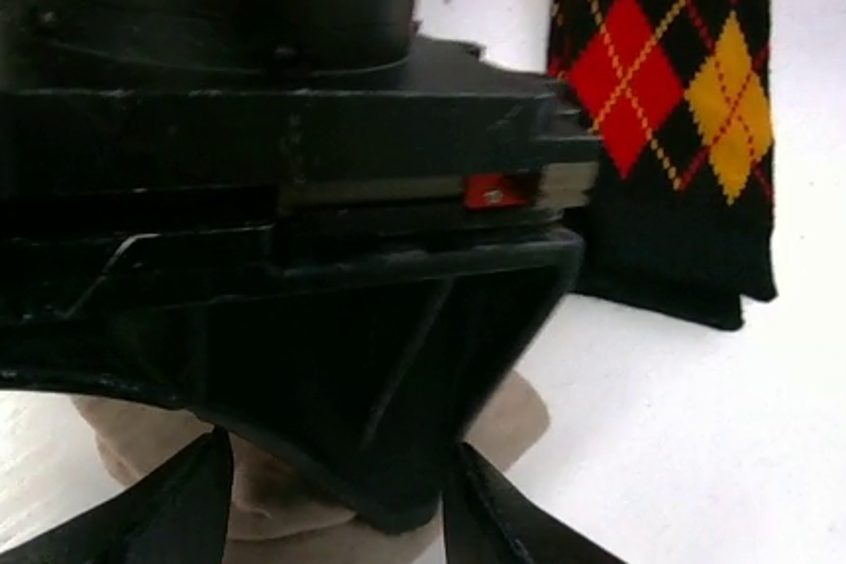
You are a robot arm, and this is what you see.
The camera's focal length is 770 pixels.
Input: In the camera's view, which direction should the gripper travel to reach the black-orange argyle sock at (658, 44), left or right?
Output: right
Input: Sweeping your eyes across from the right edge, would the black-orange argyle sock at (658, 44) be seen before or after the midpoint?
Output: before
